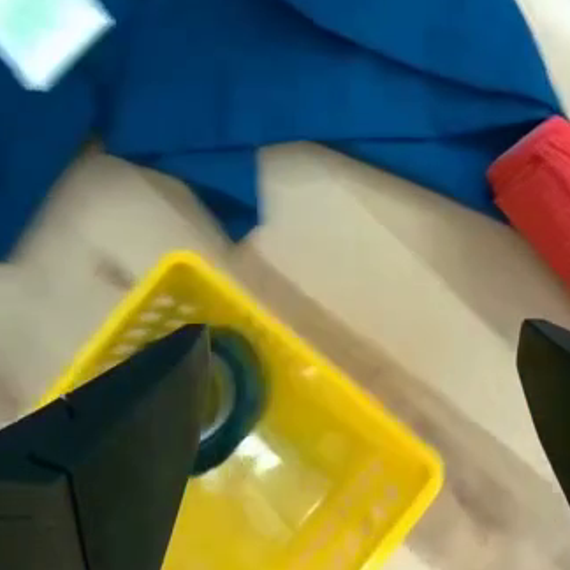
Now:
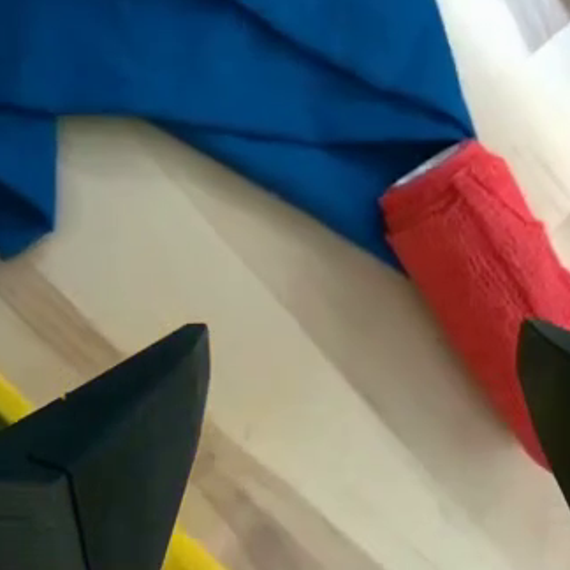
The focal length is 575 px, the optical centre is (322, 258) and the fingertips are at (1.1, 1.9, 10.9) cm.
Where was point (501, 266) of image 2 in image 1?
out of view
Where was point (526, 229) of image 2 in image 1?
out of view
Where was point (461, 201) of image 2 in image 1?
[545, 165]
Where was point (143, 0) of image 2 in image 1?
[299, 59]
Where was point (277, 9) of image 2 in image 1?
[392, 46]
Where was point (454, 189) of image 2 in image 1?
[538, 156]
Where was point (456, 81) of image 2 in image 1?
[544, 71]
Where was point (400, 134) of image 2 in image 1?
[497, 121]
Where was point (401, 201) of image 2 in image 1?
[500, 171]
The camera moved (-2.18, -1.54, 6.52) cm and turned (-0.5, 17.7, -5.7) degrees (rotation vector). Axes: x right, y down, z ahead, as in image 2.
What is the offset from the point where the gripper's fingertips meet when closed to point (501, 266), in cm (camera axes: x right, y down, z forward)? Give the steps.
Match in image 1: out of view, so can't triangulate
Depth ~ 16.6 cm
Right of the camera = (x - centre x) * depth / focal length = (501 - 322) * 16.6 / 575 = 5.2 cm
Down from the camera = (y - centre y) * depth / focal length = (266 - 258) * 16.6 / 575 = 0.2 cm
Offset = (right, down, depth) - fingertips = (5.2, 0.2, 16.6) - (1.1, 1.9, 10.9) = (4.1, -1.7, 5.7) cm
Between the fingers? no
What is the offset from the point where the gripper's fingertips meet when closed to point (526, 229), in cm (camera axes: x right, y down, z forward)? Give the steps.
Match in image 1: out of view, so can't triangulate
Depth ~ 16.7 cm
Right of the camera = (x - centre x) * depth / focal length = (526 - 322) * 16.7 / 575 = 5.9 cm
Down from the camera = (y - centre y) * depth / focal length = (229 - 258) * 16.7 / 575 = -0.8 cm
Offset = (right, down, depth) - fingertips = (5.9, -0.8, 16.7) - (1.1, 1.9, 10.9) = (4.8, -2.7, 5.8) cm
Between the fingers? no
